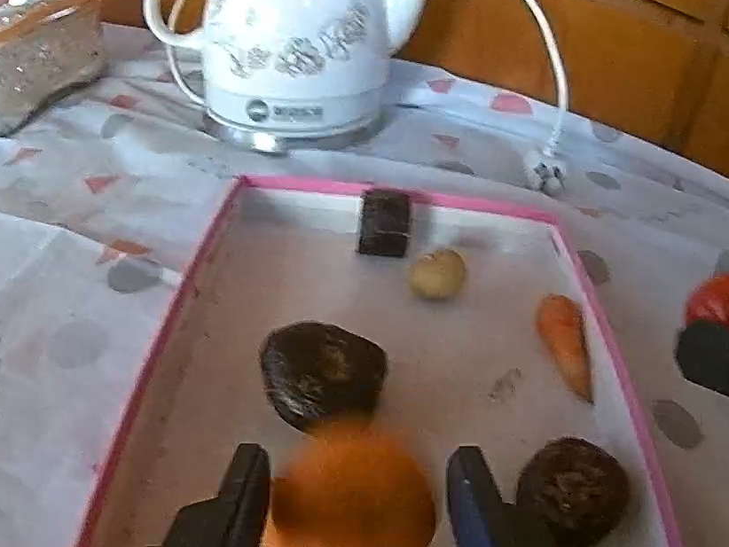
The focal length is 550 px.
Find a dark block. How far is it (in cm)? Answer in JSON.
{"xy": [384, 222], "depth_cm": 26.7}
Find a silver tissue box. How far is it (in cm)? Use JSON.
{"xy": [15, 65], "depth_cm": 37.0}
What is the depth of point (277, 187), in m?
0.292
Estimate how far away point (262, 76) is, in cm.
34.6
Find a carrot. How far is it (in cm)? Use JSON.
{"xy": [566, 339], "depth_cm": 23.7}
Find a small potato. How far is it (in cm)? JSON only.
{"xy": [437, 272], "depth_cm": 25.6}
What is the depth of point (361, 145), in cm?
40.6
